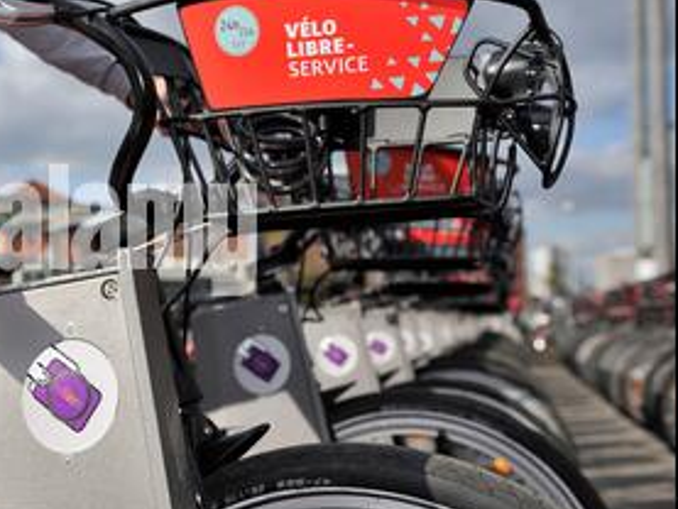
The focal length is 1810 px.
Input: Please tell me the depth of the bike basket at (363,99) as seen from the camera. In feet, please. Just the number.
Output: 4.5
